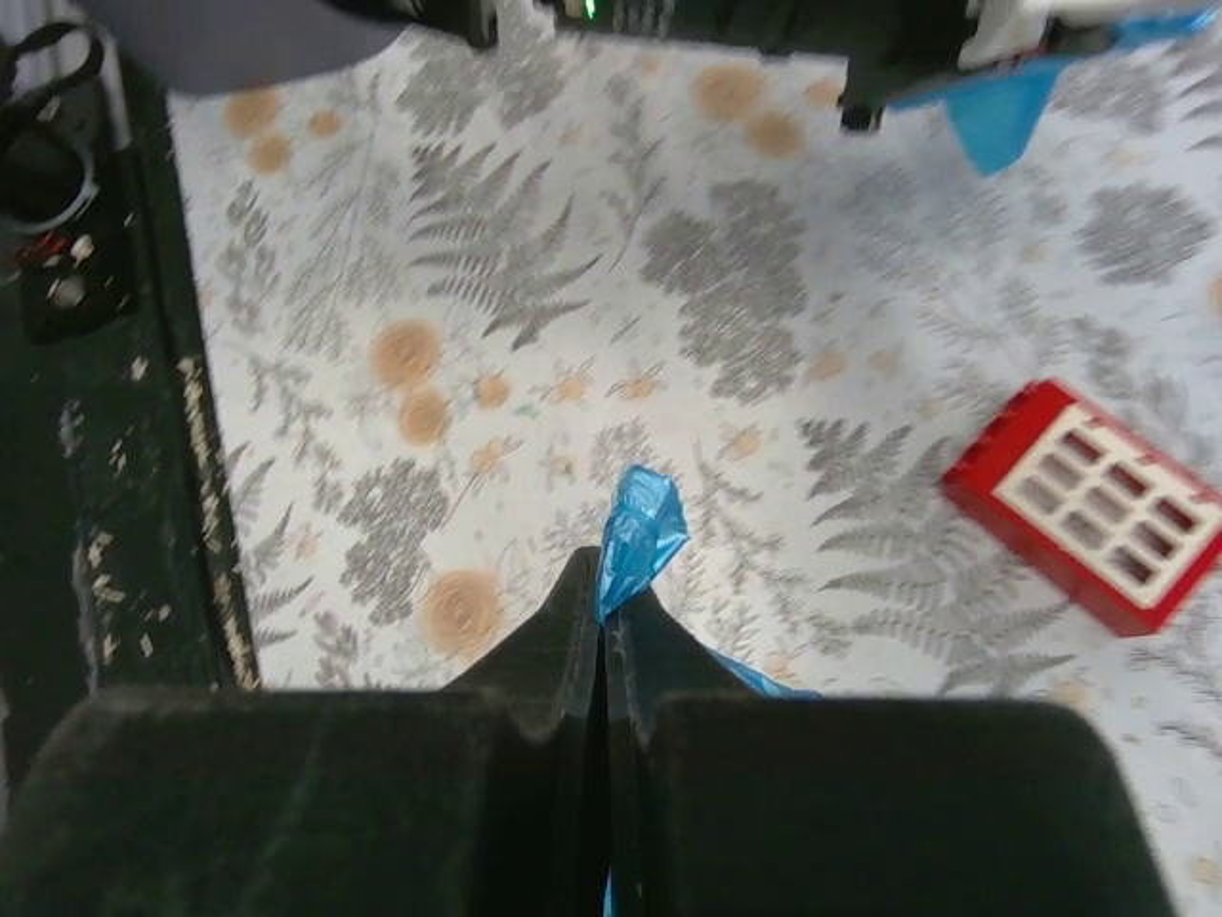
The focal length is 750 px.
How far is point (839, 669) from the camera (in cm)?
33.8
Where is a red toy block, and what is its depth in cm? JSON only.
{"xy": [1110, 516], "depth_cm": 30.8}
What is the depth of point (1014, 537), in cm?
32.7
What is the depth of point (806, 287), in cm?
39.1
